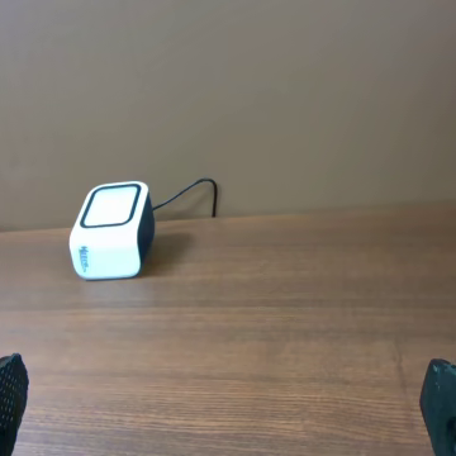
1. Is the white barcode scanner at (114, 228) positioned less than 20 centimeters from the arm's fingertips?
Nope.
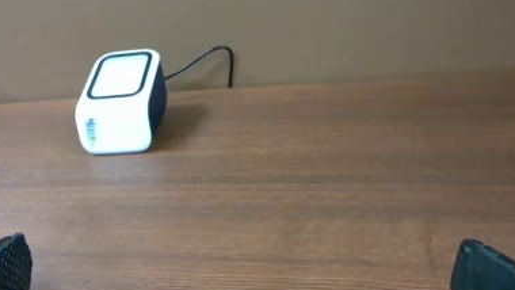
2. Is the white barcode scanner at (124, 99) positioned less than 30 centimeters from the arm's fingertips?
Nope.
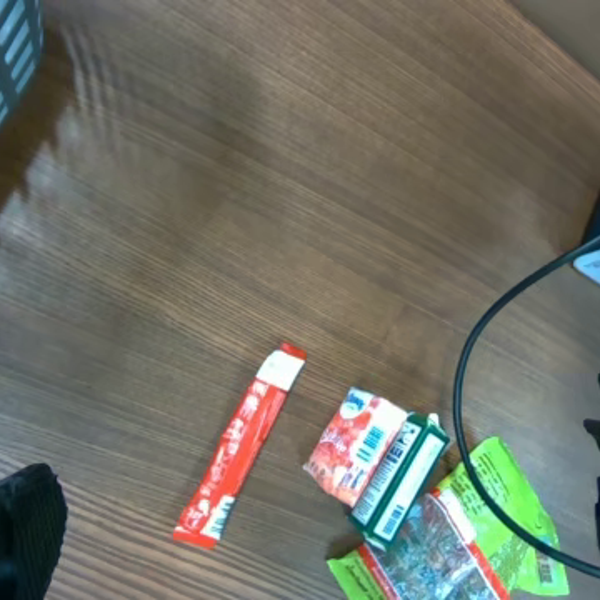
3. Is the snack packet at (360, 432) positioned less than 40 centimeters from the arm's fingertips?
Yep.
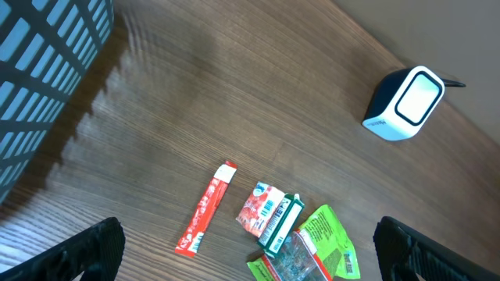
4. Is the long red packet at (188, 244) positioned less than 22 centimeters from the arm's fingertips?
Nope.
